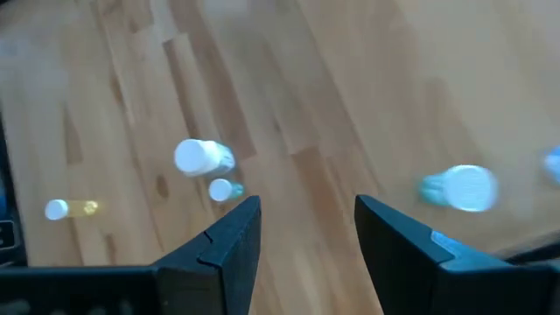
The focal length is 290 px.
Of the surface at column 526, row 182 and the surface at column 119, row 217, the surface at column 119, row 217 is lower.
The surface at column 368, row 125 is 14.9 centimeters above the work surface.
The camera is 38.7 centimeters above the work surface.
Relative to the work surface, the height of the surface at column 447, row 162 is 15.0 centimeters.
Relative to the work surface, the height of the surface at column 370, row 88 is 14.9 centimeters.
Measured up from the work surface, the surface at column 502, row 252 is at 15.2 centimeters.
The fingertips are 27.7 centimeters off the work surface.
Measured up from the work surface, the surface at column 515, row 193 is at 15.1 centimeters.
